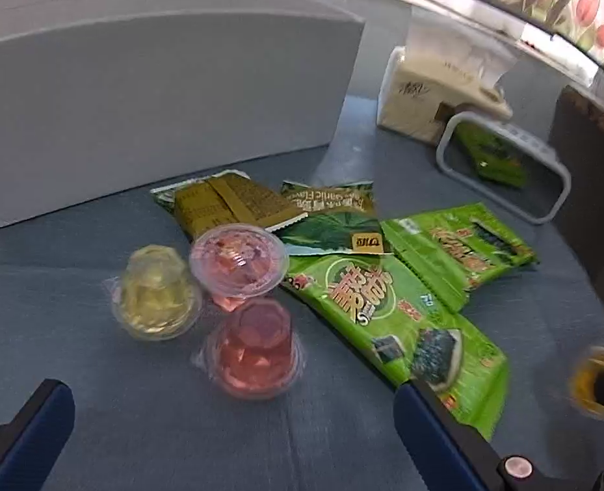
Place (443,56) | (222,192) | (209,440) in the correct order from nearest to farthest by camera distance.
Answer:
(209,440), (222,192), (443,56)

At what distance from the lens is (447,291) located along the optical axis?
0.228 m

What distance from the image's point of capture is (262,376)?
0.172 metres

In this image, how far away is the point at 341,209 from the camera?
0.819ft

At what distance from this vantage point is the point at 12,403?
0.135 m

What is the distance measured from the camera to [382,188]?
1.076ft

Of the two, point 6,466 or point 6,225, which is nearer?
point 6,466

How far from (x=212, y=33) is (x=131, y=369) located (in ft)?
0.633

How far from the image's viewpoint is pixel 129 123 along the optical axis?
0.218 metres

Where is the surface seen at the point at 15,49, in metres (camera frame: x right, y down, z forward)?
(-0.135, -0.101, 0.142)

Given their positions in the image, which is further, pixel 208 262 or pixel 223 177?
pixel 223 177

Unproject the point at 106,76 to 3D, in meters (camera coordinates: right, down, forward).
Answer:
(-0.104, -0.096, 0.187)

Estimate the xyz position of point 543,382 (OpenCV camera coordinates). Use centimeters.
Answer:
(16.7, 8.7, 22.2)

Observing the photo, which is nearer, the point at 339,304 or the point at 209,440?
the point at 209,440

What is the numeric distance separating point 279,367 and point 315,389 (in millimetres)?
25

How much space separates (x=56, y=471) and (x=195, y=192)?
174 millimetres

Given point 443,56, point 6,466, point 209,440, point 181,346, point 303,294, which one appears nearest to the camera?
point 6,466

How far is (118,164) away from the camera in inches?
9.21

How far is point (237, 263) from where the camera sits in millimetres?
190

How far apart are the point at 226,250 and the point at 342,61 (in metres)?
0.194

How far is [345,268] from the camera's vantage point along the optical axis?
22.6 cm

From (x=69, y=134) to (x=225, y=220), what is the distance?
0.106 meters

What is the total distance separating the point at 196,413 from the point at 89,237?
127mm
